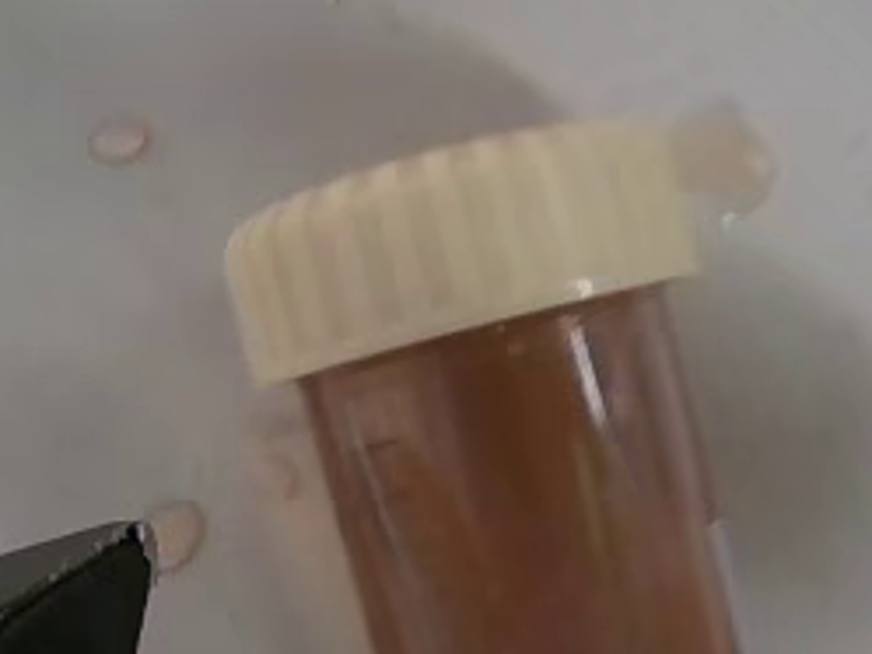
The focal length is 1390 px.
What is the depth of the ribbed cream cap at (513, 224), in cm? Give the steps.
Real size ≈ 3.5 cm
Edges: (232, 299), (679, 181)
Size in pixels = √((679 − 232)² + (299 − 181)²) = 462 px
Distance = focal length × real size ÷ size in pixels = 1390 × 3.5 ÷ 462 = 10.5 cm
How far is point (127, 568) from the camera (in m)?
0.10
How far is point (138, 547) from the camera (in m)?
0.10
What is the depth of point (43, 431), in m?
0.12
